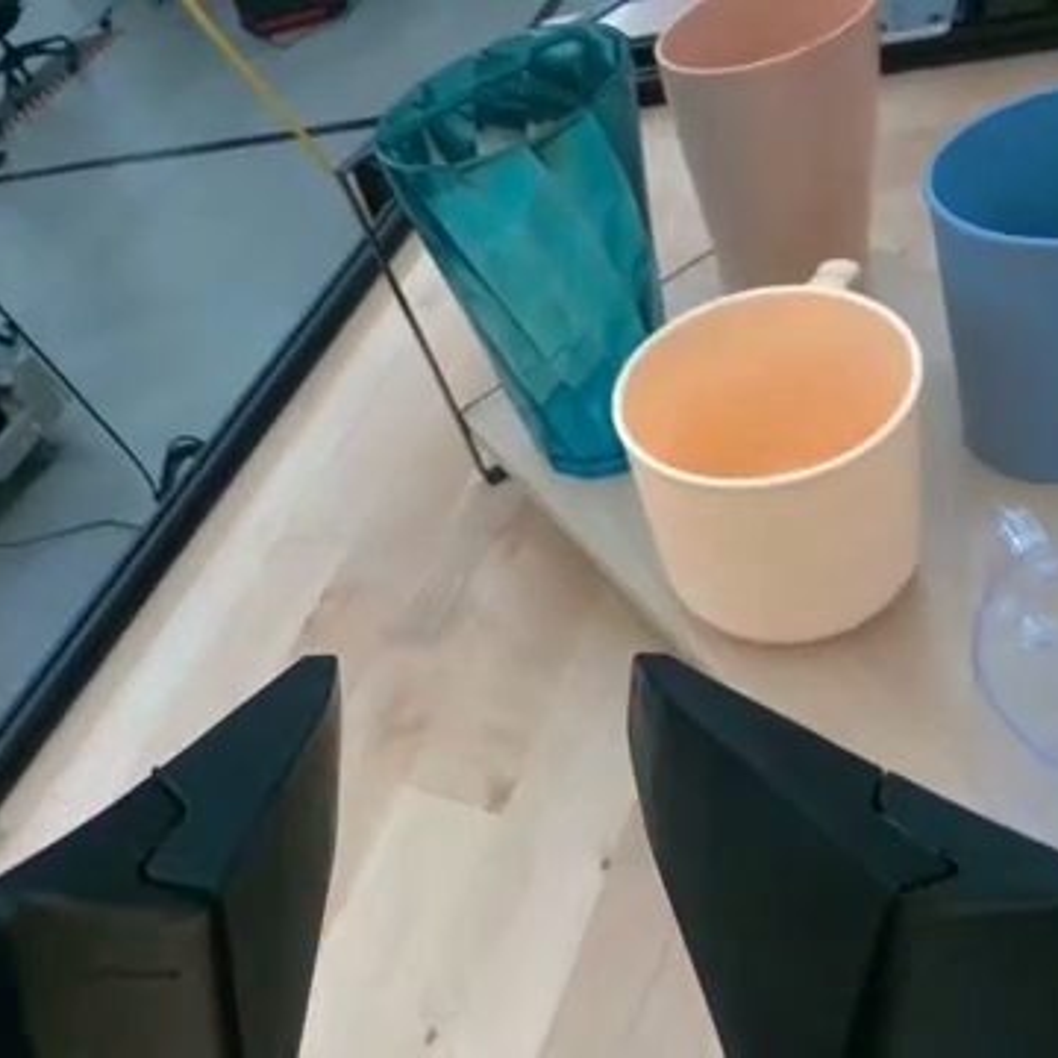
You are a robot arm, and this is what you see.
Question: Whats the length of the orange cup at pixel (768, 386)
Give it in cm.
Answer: 11.0 centimeters, roughly.

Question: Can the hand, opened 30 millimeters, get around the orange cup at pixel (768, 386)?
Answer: no

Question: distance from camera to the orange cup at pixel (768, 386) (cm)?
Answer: Roughly 31.2 centimeters.

